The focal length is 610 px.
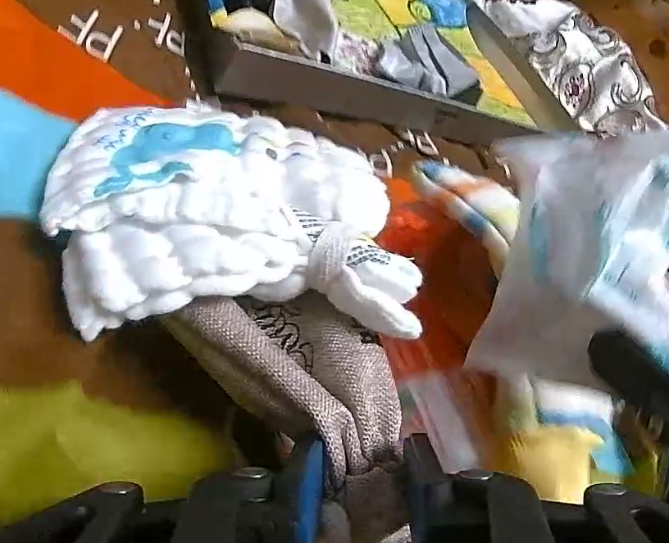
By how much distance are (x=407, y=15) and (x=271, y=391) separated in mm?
538

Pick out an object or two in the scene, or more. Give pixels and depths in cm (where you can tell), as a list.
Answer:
- grey tray (325, 94): 38.3 cm
- grey burlap drawstring bag (313, 385)

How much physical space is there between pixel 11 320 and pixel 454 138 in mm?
366

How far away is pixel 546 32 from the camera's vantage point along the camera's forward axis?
69.0 cm

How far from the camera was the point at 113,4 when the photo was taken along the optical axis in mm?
309

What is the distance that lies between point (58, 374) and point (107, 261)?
0.036 meters

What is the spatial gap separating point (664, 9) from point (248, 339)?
0.831 metres

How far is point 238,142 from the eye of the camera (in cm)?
19.2

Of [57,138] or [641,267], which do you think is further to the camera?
[57,138]

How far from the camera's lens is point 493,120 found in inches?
17.73

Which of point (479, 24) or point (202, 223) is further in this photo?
point (479, 24)

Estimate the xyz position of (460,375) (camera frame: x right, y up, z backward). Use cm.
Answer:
(5.2, -4.3, -24.6)

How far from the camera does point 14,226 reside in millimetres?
191

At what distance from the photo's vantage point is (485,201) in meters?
0.259

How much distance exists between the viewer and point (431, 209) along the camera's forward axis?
270 mm

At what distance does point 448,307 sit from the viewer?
10.48 inches

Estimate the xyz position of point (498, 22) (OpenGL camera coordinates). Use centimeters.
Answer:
(21.2, 33.0, -74.0)

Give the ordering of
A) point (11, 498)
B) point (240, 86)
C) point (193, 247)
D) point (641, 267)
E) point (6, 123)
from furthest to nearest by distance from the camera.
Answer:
point (240, 86) → point (6, 123) → point (641, 267) → point (193, 247) → point (11, 498)
